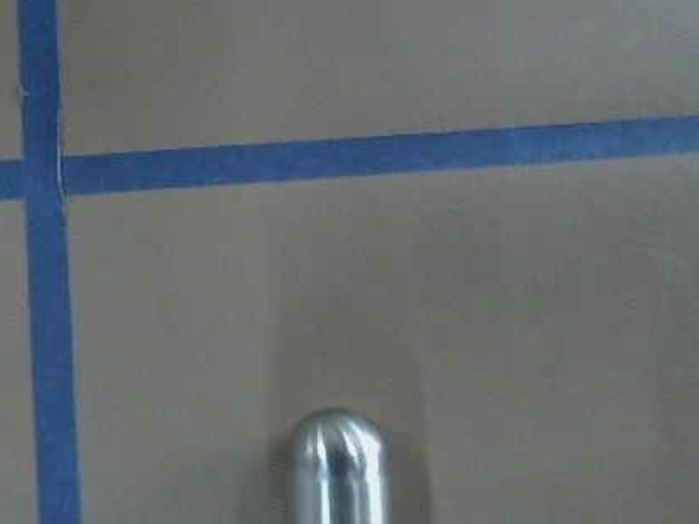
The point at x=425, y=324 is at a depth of 7.6in.
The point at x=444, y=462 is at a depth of 7.6in.
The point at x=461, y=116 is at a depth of 7.7in.
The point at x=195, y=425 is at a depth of 7.3in.
